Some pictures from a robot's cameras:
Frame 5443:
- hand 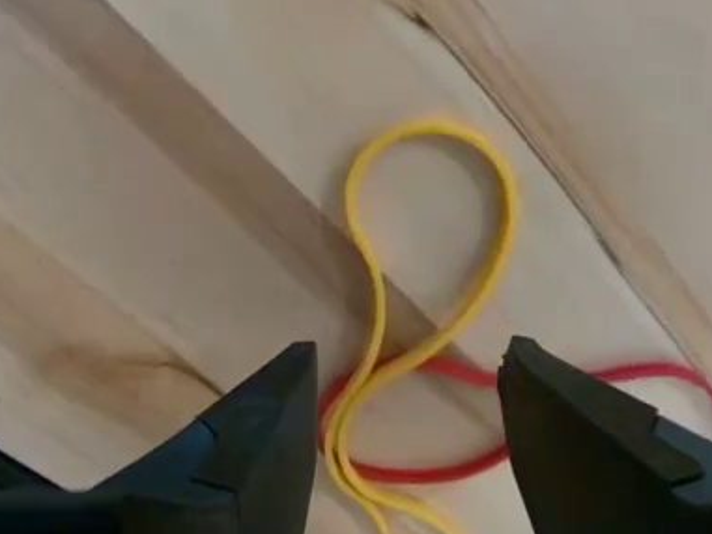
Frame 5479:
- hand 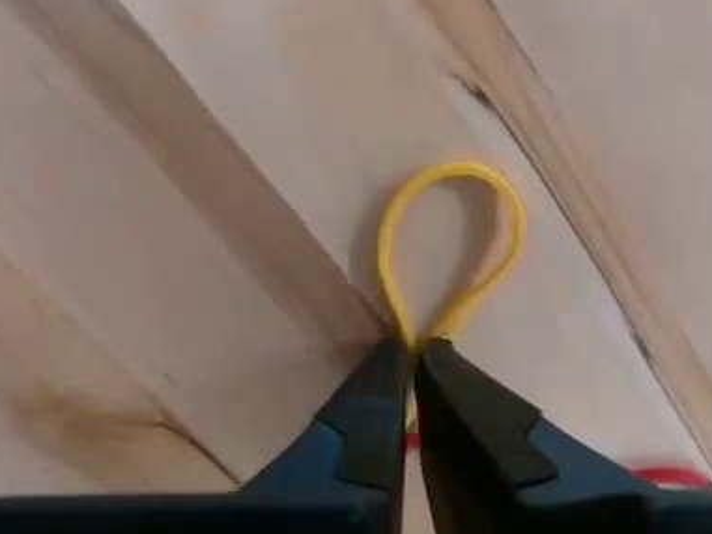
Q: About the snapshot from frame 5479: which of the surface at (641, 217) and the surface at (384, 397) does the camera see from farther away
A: The surface at (641, 217)
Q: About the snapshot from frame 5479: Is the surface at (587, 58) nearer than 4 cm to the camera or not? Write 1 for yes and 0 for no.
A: 0
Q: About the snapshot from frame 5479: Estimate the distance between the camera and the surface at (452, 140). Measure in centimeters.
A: About 9.6 cm
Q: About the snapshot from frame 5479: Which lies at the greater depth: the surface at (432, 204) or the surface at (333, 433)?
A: The surface at (432, 204)
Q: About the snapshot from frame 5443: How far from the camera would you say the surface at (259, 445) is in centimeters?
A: About 6.6 cm
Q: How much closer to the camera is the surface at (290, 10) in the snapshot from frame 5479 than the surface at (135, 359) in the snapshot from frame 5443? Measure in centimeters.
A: 4.1 cm
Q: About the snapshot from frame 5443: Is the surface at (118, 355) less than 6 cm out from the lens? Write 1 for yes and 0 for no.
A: 0
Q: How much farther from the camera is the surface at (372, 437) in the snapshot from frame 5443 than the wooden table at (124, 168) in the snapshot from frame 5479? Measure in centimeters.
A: 4.4 cm
